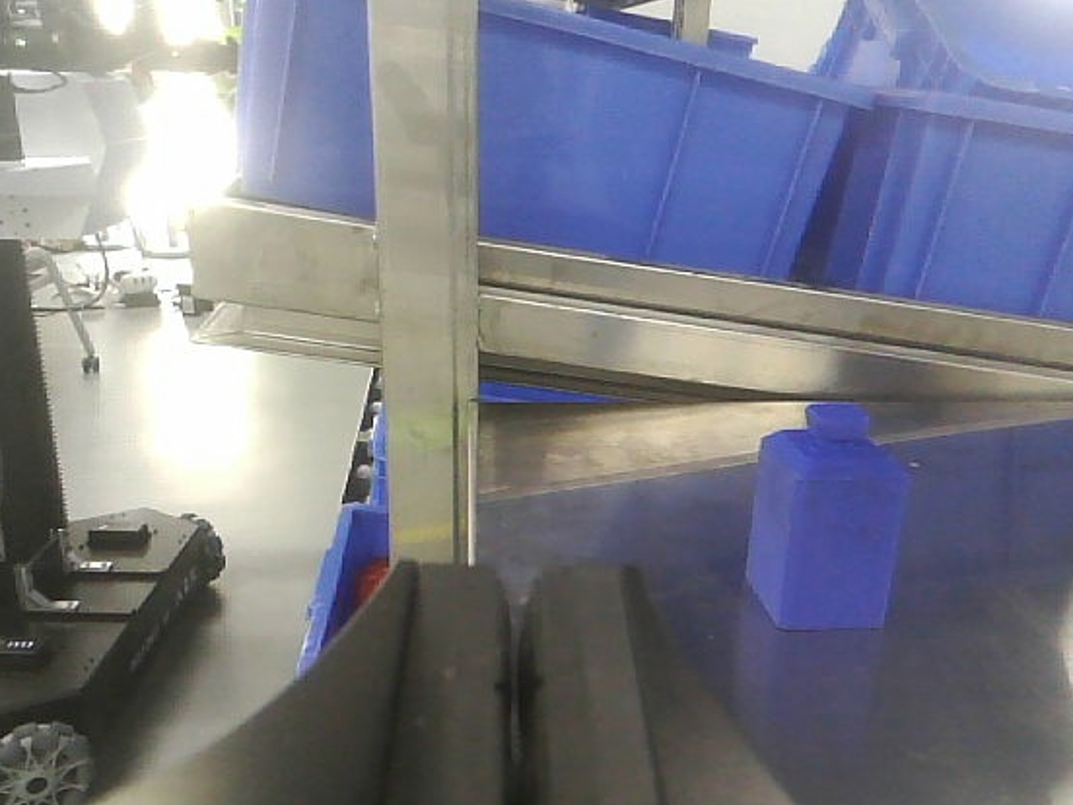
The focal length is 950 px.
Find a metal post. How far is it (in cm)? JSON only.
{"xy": [422, 22], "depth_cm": 55.9}
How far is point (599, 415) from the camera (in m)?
0.634
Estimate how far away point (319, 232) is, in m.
0.651
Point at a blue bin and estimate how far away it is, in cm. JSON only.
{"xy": [984, 205], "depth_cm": 70.7}
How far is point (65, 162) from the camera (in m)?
1.220
